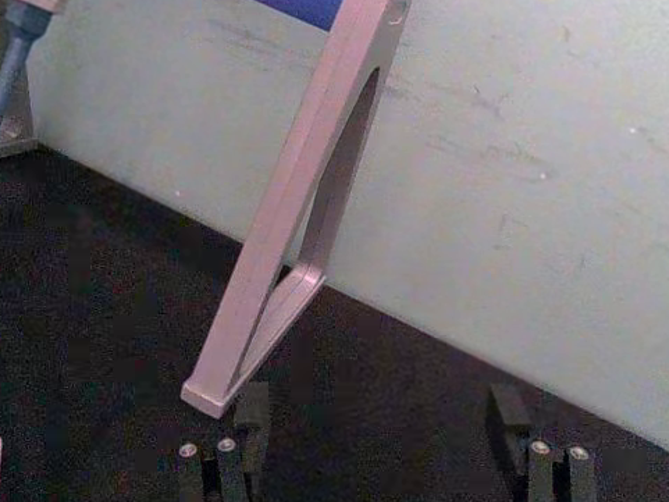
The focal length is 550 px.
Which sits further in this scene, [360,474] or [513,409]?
[360,474]

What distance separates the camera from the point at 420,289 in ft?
1.428

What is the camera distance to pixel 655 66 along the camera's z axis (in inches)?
13.06

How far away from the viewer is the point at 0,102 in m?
0.288

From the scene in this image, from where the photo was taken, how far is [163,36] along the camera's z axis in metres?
0.426

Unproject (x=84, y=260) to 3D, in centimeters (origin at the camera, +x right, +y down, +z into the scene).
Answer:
(-17.0, 0.6, 37.8)

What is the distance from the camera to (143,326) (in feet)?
1.131

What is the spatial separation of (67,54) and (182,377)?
308mm

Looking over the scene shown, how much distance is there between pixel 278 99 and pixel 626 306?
0.990 feet

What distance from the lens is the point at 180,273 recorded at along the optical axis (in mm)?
403

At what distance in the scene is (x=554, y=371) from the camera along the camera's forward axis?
428mm

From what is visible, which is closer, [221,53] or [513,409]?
[513,409]

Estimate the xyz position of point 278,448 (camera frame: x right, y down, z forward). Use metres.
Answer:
(-0.030, 0.106, 0.301)

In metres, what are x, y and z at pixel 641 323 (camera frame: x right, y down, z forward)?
(0.226, 0.053, 0.395)

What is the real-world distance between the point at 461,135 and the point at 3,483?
0.326 meters

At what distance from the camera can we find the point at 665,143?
347 mm

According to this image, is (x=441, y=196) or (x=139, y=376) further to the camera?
(x=441, y=196)

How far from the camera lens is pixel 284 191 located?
0.890ft

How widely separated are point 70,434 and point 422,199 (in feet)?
0.881

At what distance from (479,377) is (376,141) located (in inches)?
7.63

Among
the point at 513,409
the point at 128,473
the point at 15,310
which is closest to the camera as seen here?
the point at 513,409

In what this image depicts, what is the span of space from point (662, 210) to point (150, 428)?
1.139ft

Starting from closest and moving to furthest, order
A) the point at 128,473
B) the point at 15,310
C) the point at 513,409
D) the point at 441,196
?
the point at 513,409, the point at 128,473, the point at 15,310, the point at 441,196
